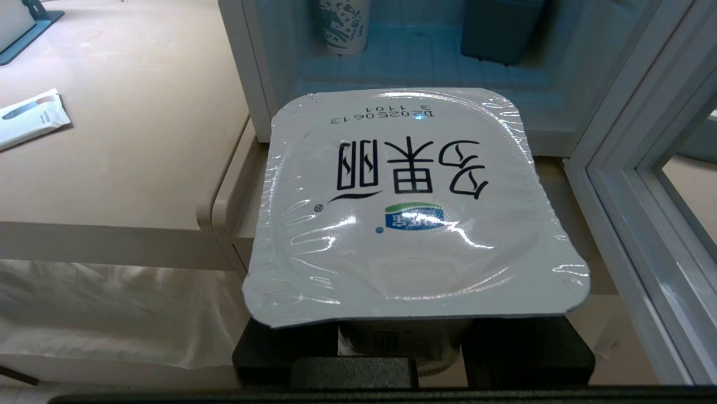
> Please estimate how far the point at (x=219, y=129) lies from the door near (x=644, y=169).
0.456 m
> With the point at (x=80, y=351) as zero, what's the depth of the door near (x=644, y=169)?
-0.474 m
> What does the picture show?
A black gripper holds a cup with a white foil lid bearing Chinese characters, in front of an open white compartment beside a pale tabletop.
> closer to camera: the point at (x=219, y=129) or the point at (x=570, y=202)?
the point at (x=570, y=202)
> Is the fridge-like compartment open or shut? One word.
Open
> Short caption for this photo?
Gripper holding a sealed food cup
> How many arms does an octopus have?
Eight
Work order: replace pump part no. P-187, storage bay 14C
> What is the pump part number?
P-187
